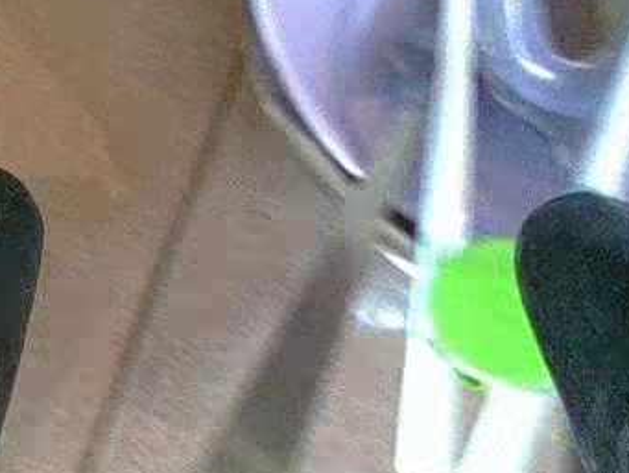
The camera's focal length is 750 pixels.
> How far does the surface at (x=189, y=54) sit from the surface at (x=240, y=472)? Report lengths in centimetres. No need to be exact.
11 cm
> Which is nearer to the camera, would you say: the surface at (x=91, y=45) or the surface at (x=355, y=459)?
the surface at (x=355, y=459)
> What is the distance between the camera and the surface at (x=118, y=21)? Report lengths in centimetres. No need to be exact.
21 cm
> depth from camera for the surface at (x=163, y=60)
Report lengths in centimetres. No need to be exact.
20 cm
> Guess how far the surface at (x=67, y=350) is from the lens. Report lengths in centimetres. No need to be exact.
16 cm
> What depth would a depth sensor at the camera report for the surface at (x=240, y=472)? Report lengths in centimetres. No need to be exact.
16 cm
